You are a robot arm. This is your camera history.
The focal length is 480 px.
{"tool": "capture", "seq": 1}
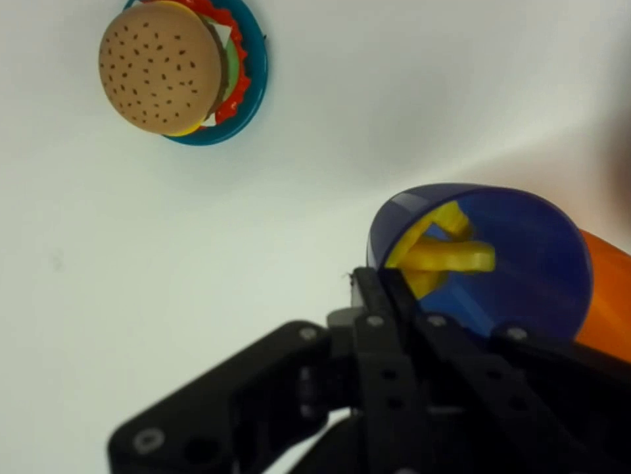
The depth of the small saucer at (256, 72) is 284 millimetres.
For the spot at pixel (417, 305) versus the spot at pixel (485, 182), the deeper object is the spot at pixel (485, 182).
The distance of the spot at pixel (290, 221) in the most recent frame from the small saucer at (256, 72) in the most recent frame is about 102 millimetres.
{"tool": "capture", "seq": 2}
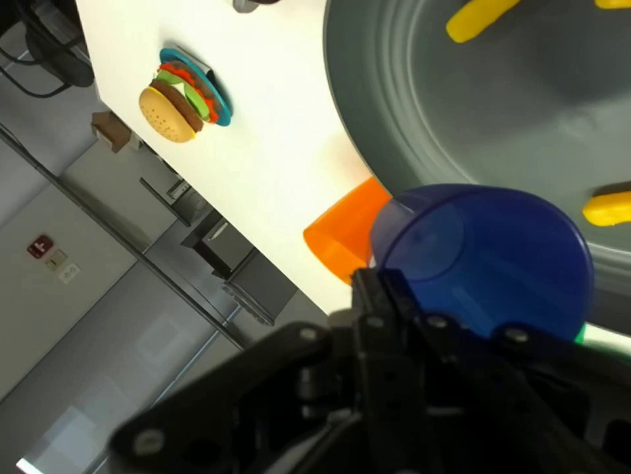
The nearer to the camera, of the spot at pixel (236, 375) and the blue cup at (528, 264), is the spot at pixel (236, 375).
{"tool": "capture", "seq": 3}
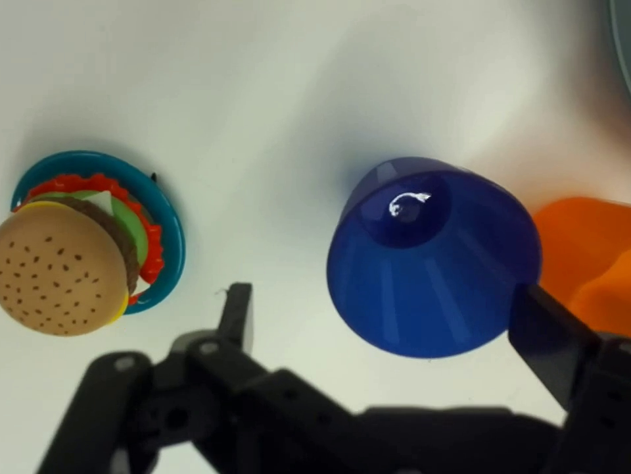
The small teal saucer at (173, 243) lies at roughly 255 millimetres from the camera.
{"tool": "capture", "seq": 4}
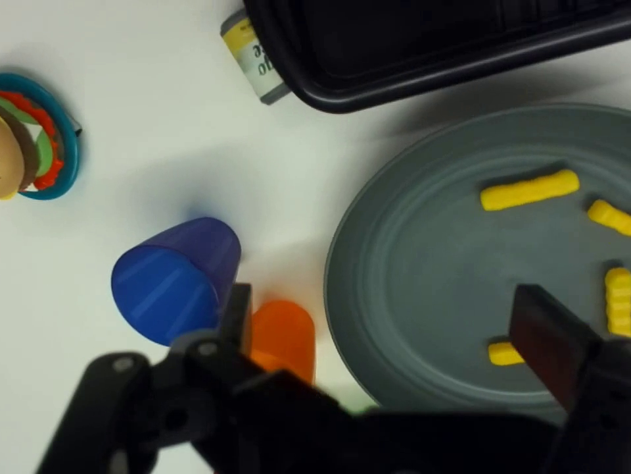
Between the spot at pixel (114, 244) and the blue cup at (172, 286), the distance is 125 millimetres.
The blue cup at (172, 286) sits 307 millimetres from the camera.
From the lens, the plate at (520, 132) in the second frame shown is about 262 millimetres away.
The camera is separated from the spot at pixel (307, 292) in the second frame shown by 967 millimetres.
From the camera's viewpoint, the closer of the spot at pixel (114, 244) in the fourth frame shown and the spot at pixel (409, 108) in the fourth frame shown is the spot at pixel (409, 108) in the fourth frame shown.
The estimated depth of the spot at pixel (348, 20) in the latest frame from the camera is 289 millimetres.
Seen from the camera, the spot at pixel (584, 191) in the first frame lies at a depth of 300 millimetres.
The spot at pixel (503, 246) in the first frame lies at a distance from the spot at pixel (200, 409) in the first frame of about 162 millimetres.
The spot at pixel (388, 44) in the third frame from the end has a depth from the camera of 262 millimetres.
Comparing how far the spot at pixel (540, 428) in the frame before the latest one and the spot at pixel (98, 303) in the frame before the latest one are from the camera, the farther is the spot at pixel (98, 303) in the frame before the latest one.
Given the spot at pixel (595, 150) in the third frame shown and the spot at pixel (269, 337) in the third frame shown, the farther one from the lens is the spot at pixel (269, 337) in the third frame shown.
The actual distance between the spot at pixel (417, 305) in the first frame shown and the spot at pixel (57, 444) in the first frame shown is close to 482 millimetres.
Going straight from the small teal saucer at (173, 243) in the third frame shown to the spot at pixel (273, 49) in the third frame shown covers 112 millimetres.
